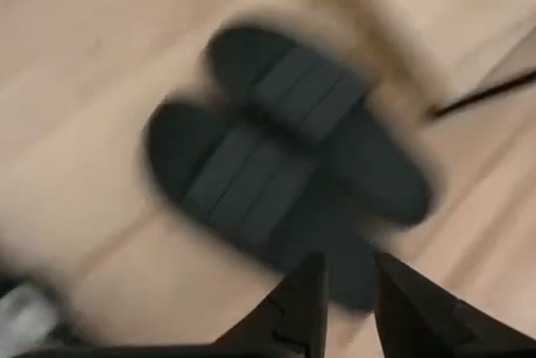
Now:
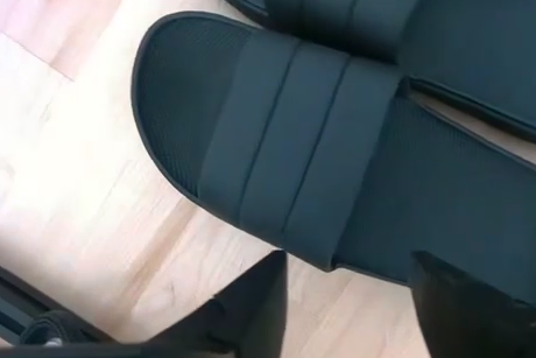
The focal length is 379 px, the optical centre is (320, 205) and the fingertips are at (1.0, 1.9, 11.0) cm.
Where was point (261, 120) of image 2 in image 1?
[234, 170]
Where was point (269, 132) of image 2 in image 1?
[237, 177]
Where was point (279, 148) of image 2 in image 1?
[241, 187]
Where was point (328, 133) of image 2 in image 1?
[270, 186]
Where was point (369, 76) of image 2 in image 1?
[298, 162]
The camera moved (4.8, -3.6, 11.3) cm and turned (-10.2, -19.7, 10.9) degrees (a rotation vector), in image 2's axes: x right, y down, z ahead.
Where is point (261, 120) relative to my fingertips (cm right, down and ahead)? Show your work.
Match in image 1: (234, 170)
Lens distortion: small
With the camera's turn undone = (234, 170) rotated by (10.2, 19.7, -10.9) degrees = (353, 106)
Shift in x = 353 - 261 = 92 px
Pixels from centre = 353 - 320 = 33 px
Depth = (focal length * move right - pixels from centre * move ahead) / shift = (379 * 4.8 - 33 * 11.3) / 92 = (1819.2 - 372.9) / 92 = 1446.3 / 92 = 15.7 cm
Right of the camera = (x - centre x) * depth / focal length = (261 - 320) * 15.7 / 379 = -2.4 cm
Down from the camera = (y - centre y) * depth / focal length = (120 - 205) * 15.7 / 379 = -3.5 cm
Offset = (right, down, depth) - fingertips = (-2.4, -3.5, 15.7) - (1.0, 1.9, 11.0) = (-3.4, -5.4, 4.7) cm
Is that point where the fingertips would close? no
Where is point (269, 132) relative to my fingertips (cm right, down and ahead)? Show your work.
Match in image 1: (237, 177)
Lens distortion: small
With the camera's turn undone = (237, 177) rotated by (10.2, 19.7, -10.9) degrees = (358, 112)
Shift in x = 358 - 269 = 89 px
Pixels from centre = 358 - 320 = 38 px
Depth = (focal length * move right - pixels from centre * move ahead) / shift = (379 * 4.8 - 38 * 11.3) / 89 = (1819.2 - 429.4) / 89 = 1389.8 / 89 = 15.6 cm
Right of the camera = (x - centre x) * depth / focal length = (269 - 320) * 15.6 / 379 = -2.1 cm
Down from the camera = (y - centre y) * depth / focal length = (132 - 205) * 15.6 / 379 = -3.0 cm
Offset = (right, down, depth) - fingertips = (-2.1, -3.0, 15.6) - (1.0, 1.9, 11.0) = (-3.1, -4.9, 4.6) cm
Is that point where the fingertips would close? no
